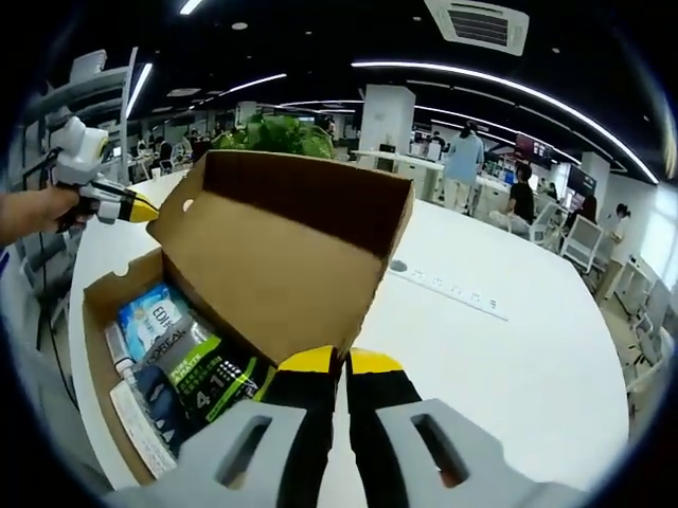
Query: Find the difference in distance from the camera, pixel (408, 304) versus pixel (366, 342). Reply in plain English.
Result: The additional distance from the camera to pixel (408, 304), beyond pixel (366, 342), is 7.0 centimetres.
Query: Find the difference in distance from the camera, pixel (497, 176) versus pixel (363, 254). Reply in plain English.
Result: The additional distance from the camera to pixel (497, 176), beyond pixel (363, 254), is 392.7 centimetres.
Query: Find the difference in distance from the camera, pixel (498, 343) versus pixel (262, 200). Reply in plain English.
Result: The additional distance from the camera to pixel (498, 343), beyond pixel (262, 200), is 3.5 centimetres.
Query: Can you measure pixel (408, 304) to pixel (497, 176)? Reply in plain English.
Result: The segment joining pixel (408, 304) and pixel (497, 176) has a length of 551.1 centimetres.
Query: What's the camera depth reading for pixel (261, 255)? Reply in plain English.
Result: Seen from the camera, pixel (261, 255) lies at a depth of 19.8 centimetres.
Query: Next, the distance between pixel (261, 255) and pixel (363, 254). Reply in plain English.
Result: Measured point to point, pixel (261, 255) and pixel (363, 254) are 9.4 centimetres apart.
